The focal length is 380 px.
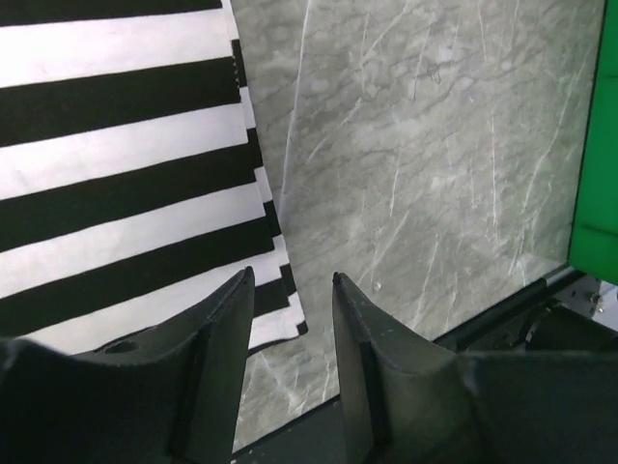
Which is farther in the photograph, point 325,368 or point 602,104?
point 602,104

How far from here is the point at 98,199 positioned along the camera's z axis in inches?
6.33

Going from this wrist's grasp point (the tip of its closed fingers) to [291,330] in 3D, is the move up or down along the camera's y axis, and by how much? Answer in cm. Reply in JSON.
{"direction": "down", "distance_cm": 4.1}

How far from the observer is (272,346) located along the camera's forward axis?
0.754 feet

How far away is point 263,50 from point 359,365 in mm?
154

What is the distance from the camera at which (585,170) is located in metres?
0.321

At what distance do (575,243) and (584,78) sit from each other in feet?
0.478

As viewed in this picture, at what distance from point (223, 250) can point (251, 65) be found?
0.298ft

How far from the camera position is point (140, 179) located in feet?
0.544

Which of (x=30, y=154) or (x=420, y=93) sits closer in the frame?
(x=30, y=154)

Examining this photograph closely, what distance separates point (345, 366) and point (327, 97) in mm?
145

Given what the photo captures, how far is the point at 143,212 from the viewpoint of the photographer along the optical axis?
0.560 feet

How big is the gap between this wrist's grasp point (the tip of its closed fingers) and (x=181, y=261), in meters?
0.068

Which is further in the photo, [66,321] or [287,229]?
[287,229]

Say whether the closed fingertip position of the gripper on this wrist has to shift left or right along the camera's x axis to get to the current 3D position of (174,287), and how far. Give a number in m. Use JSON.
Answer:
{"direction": "left", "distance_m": 0.061}

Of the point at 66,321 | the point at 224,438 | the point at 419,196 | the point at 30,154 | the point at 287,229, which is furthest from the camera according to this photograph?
the point at 419,196

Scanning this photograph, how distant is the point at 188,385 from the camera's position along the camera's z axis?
71 mm

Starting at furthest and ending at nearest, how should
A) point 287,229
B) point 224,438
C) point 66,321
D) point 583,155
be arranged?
point 583,155
point 287,229
point 66,321
point 224,438

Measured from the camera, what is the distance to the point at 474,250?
29.2 centimetres

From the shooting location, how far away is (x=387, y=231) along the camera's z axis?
0.245 m

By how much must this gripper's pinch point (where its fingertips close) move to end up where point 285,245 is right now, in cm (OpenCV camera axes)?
(-0.7, -1.2, 6.3)

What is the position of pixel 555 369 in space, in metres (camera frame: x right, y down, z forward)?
(0.021, 0.012, 0.032)

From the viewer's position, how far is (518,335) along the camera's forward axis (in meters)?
0.344

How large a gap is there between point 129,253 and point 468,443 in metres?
0.171

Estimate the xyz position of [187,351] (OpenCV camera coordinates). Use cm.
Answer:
(-2.3, 2.3, 7.3)

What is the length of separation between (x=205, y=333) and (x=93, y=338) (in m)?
0.125

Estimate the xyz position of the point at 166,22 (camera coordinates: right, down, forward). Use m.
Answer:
(-0.057, -0.086, 0.152)
